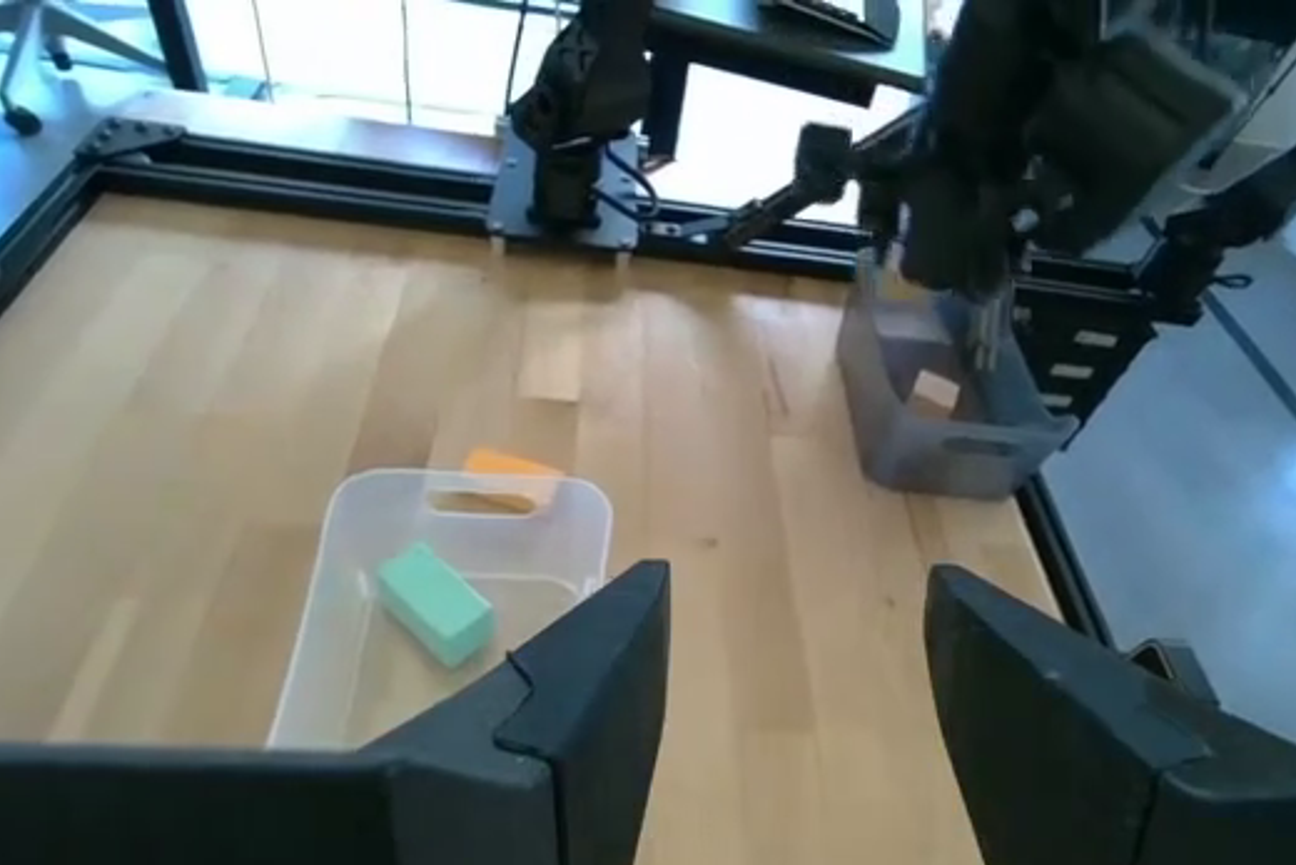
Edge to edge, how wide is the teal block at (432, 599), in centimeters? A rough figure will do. ~4 cm
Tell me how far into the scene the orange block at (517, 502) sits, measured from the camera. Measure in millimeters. ~454 mm
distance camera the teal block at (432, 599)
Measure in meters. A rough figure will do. ~0.43 m
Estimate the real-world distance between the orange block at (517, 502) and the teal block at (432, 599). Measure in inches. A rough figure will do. ~3 in
